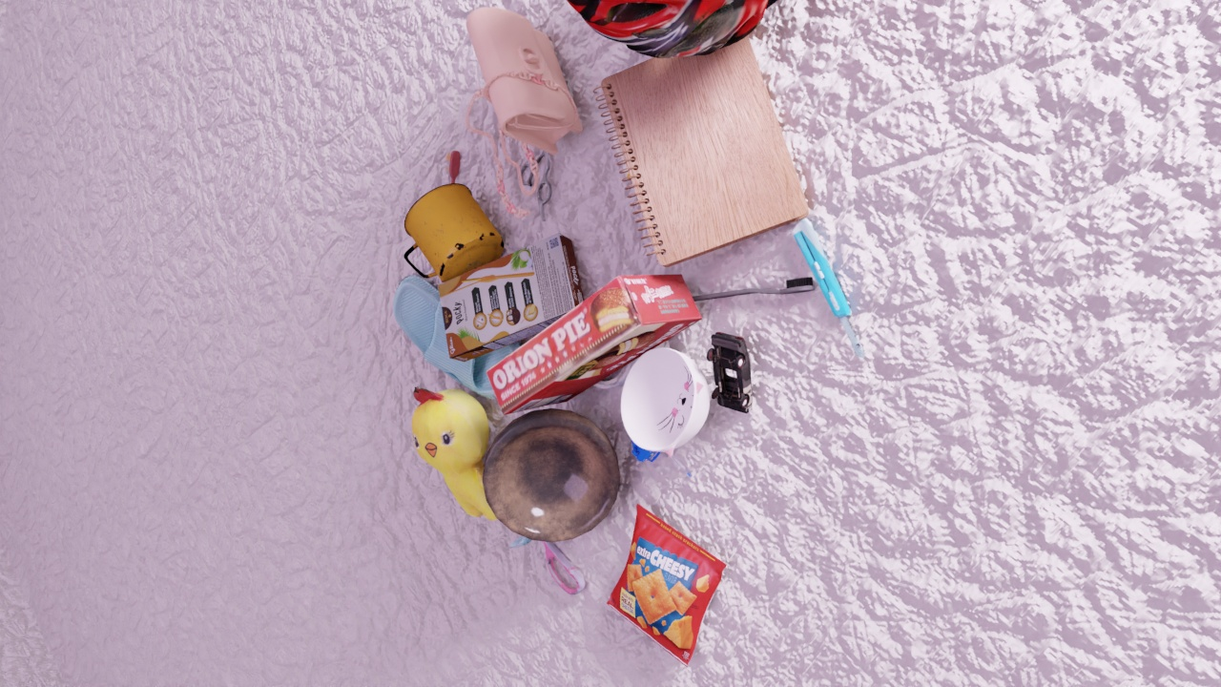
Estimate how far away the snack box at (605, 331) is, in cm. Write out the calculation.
Opposite edges: (496, 399), (685, 282)
Real span ~ 24.9 cm
Span in the image = sqrt((685 - 496)**2 + (399 - 282)**2) = 222 px
Focal length ~ 880 px
Depth = focal length * real span / span in the image = 880 * 24.9 / 222 = 98.7 cm
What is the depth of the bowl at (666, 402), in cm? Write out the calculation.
Opposite edges: (668, 347), (668, 455)
Real span ~ 11.9 cm
Span in the image = 455 - 347 = 108 px
Depth = focal length * real span / span in the image = 880 * 11.9 / 108 = 97.0 cm
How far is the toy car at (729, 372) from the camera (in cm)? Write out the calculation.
Opposite edges: (729, 334), (729, 408)
Real span ~ 7.9 cm
Span in the image = 408 - 334 = 74 px
Depth = focal length * real span / span in the image = 880 * 7.9 / 74 = 93.9 cm
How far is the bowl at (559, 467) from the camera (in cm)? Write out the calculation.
Opposite edges: (482, 474), (620, 473)
Real span ~ 16.6 cm
Span in the image = sqrt((620 - 482)**2 + (474 - 473)**2) = 138 px
Depth = focal length * real span / span in the image = 880 * 16.6 / 138 = 105.9 cm
